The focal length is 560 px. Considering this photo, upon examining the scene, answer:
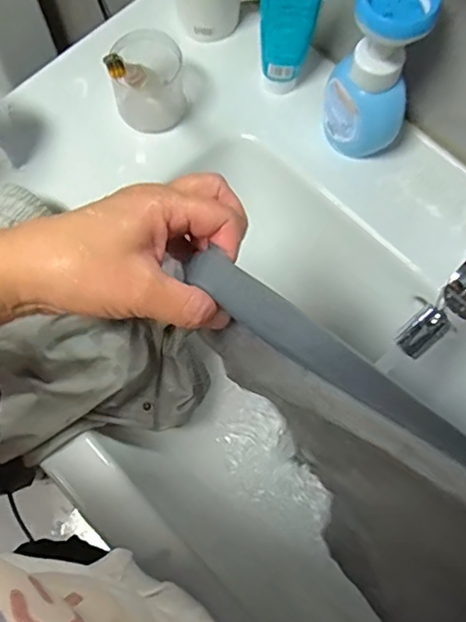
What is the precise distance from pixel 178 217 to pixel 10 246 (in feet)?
0.27

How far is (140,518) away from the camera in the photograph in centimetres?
49.1

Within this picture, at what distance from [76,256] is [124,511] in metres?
0.31

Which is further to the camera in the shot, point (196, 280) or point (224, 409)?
point (224, 409)

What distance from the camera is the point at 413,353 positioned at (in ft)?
1.53

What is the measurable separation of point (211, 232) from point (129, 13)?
0.50 metres

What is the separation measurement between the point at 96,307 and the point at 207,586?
32.2cm

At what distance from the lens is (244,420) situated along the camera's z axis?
2.113ft

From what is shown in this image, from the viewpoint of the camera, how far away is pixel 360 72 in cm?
53.4

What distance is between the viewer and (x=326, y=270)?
0.69 meters

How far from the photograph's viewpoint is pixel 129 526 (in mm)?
490

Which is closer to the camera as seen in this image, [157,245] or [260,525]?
[157,245]

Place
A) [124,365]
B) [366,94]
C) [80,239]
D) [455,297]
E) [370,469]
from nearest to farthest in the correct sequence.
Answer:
[80,239]
[370,469]
[455,297]
[124,365]
[366,94]

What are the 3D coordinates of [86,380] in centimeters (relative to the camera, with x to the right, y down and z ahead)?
(-12.5, 5.9, 47.0)

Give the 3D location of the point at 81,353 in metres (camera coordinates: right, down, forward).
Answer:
(-0.128, 0.036, 0.467)

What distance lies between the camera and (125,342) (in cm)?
51.5

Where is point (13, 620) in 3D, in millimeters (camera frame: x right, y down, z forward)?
(-78, 111, 191)

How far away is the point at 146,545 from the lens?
18.93 inches

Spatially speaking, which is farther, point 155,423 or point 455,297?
point 155,423

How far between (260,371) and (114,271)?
0.11 m

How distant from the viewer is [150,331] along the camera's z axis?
553 millimetres

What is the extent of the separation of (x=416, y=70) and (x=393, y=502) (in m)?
0.43

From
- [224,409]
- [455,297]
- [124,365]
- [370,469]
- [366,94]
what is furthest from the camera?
[224,409]
